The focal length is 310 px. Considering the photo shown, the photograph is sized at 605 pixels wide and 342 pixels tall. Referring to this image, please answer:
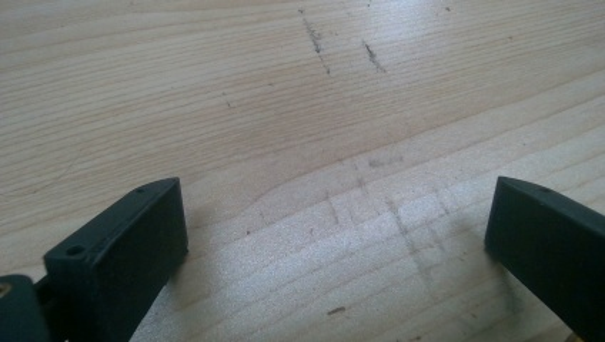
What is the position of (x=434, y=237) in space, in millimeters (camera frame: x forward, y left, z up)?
(97, -42, -21)

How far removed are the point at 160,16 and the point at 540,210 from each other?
6.42 inches

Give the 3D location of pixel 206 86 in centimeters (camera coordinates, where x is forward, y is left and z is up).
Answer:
(12.5, 3.9, 3.4)

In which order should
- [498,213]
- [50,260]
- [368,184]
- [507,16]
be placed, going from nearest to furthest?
[50,260], [498,213], [368,184], [507,16]

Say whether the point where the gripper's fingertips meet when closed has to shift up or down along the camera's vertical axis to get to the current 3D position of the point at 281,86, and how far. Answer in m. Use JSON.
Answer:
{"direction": "up", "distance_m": 0.040}

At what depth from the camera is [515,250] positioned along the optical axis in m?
0.076

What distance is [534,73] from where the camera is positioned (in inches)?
4.99

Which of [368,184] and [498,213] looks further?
[368,184]

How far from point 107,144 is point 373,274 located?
10.4cm

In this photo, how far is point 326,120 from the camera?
117mm

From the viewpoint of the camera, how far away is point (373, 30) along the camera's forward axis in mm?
138

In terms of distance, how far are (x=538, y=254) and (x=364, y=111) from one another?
0.071 metres

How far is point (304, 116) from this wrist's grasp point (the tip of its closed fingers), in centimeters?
3.0

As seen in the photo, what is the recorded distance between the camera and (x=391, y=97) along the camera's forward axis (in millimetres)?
122

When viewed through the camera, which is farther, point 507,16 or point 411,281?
point 507,16

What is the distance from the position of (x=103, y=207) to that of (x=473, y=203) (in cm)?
12.3

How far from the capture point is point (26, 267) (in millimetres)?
94

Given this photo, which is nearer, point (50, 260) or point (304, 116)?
point (50, 260)

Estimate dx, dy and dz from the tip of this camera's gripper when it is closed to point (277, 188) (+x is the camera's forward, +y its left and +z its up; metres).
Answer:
(-0.007, 0.019, 0.000)

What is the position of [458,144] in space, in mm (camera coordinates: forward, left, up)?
(112, -57, 9)

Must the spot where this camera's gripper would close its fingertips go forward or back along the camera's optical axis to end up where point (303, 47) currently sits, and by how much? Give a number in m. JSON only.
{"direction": "forward", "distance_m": 0.022}

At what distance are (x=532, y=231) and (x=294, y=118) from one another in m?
0.081

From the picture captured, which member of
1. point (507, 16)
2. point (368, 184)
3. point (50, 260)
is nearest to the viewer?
point (50, 260)

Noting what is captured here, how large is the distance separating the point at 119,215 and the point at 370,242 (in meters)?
0.069

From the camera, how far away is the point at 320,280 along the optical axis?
0.092 meters

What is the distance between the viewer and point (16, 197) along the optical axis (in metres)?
0.105

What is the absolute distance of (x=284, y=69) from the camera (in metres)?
0.129
